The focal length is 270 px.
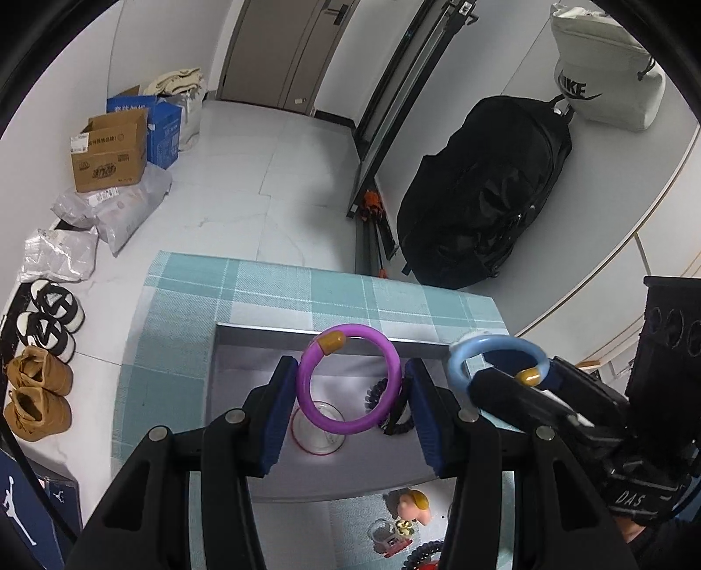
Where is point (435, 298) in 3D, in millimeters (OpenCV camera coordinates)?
(106, -1, 323)

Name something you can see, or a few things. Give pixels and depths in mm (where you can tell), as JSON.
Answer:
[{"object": "purple bangle", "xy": [311, 411]}, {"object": "door", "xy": [281, 48]}, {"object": "grey tray", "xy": [246, 351], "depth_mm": 165}]

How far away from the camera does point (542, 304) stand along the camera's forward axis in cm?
40.7

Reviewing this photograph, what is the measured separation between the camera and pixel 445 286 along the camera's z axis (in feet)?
1.76

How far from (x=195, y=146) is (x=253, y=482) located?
4.915 ft

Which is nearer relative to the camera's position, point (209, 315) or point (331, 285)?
point (209, 315)

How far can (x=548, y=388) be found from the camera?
12.6 cm

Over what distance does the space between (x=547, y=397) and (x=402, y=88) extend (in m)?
1.37

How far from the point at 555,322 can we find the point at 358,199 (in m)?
0.82

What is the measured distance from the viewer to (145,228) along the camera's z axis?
0.69 meters

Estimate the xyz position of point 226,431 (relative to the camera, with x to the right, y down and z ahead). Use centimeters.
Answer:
(-3.6, 3.8, 6.5)

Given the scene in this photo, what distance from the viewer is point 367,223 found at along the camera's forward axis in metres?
1.05

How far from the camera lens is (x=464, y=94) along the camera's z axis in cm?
64.8

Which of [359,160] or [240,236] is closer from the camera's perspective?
[240,236]

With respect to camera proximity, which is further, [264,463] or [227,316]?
[227,316]

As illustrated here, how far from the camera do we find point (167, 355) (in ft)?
0.54

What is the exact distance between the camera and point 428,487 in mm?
176

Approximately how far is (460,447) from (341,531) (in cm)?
14.4
